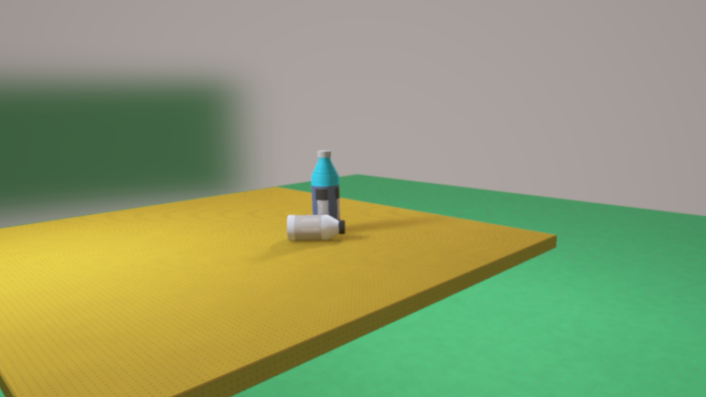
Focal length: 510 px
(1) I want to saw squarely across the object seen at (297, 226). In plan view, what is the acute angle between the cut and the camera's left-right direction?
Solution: 89°
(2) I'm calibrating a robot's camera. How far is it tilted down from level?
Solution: 10°
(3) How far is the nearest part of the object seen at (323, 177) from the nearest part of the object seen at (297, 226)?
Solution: 0.009 metres
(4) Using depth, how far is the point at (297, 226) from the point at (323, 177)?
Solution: 0.123 metres
